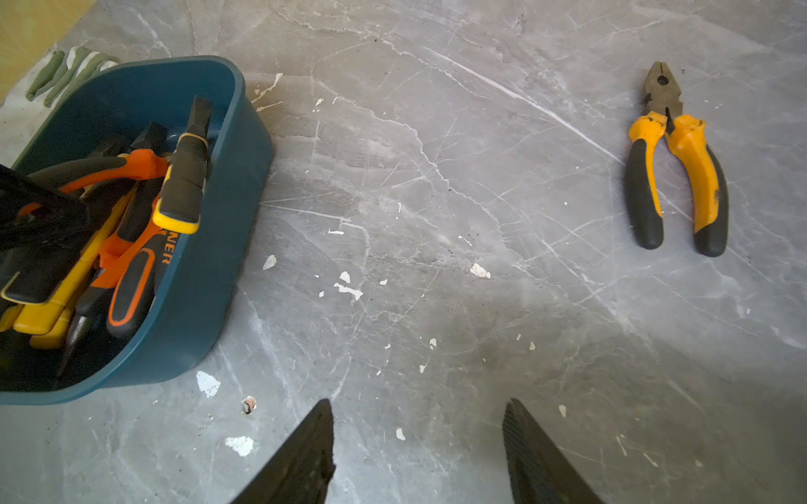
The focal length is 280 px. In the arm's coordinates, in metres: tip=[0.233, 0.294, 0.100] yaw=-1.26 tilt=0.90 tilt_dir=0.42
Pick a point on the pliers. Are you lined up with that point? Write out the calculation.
Pliers: pixel (665, 121)
Spot straight below the gripper: (432, 404)
Gap right in the picture: about 0.186 m
Gap up in the picture: about 0.186 m
Picture right, in the arm's axes = (cos(yaw), sin(yaw)) = (cos(-1.26), sin(-1.26)) = (0.306, -0.952)
Picture up, in the arm's axes = (-sin(yaw), cos(yaw)) = (0.952, 0.306)
Move = gap right * picture right + gap up * picture up = 0.186 * (0.306, -0.952) + 0.186 * (0.952, 0.306) = (0.234, -0.120) m
New position = tip + move = (0.233, 0.294) + (0.234, -0.120) = (0.467, 0.174) m
Distance to move = sqrt(0.234^2 + (-0.120)^2) = 0.263 m
Lined up (within 0.02 m)? 0.263 >= 0.02, so no
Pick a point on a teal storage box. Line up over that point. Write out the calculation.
Teal storage box: pixel (144, 91)
Spot straight below the gripper: (432, 404)
Gap right in the picture: about -0.250 m
Gap up in the picture: about 0.234 m
Picture right, in the arm's axes = (cos(yaw), sin(yaw)) = (cos(-1.26), sin(-1.26)) = (0.306, -0.952)
Picture up, in the arm's axes = (-sin(yaw), cos(yaw)) = (0.952, 0.306)
Move = gap right * picture right + gap up * picture up = -0.250 * (0.306, -0.952) + 0.234 * (0.952, 0.306) = (0.146, 0.310) m
New position = tip + move = (0.233, 0.294) + (0.146, 0.310) = (0.379, 0.604) m
Distance to move = sqrt(0.146^2 + 0.310^2) = 0.343 m
Lined up already (within 0.02 m)? 0.343 >= 0.02, so no
